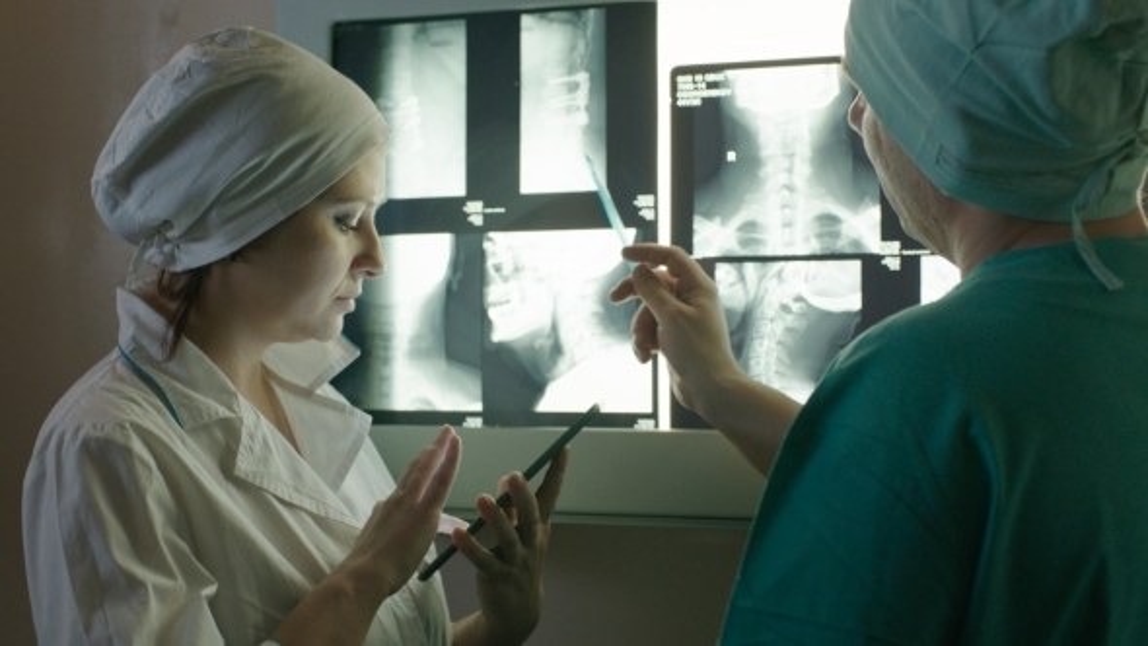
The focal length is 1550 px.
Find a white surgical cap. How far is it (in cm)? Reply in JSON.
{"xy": [228, 148], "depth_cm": 130.3}
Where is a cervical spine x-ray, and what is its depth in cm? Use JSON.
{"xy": [508, 213], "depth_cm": 163.0}
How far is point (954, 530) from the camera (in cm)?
101.5
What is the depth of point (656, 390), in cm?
160.0
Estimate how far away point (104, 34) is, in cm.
178.8
